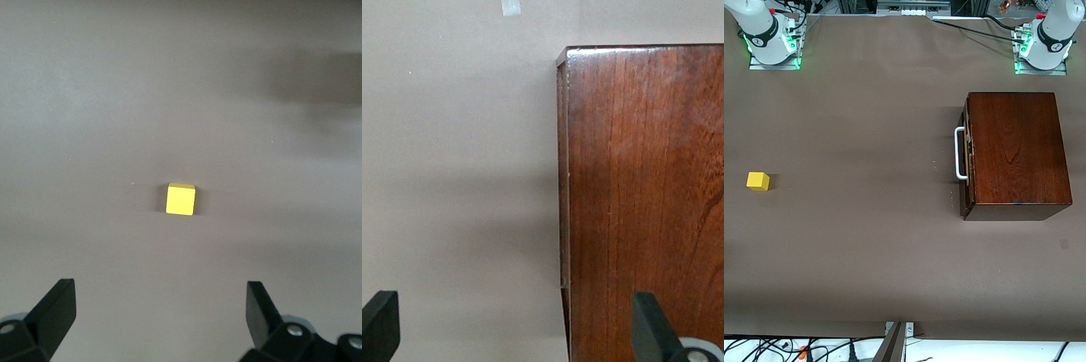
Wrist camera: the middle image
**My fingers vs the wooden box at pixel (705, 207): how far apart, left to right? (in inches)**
6.4 inches right

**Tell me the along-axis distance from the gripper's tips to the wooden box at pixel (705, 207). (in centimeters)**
20.4 centimeters

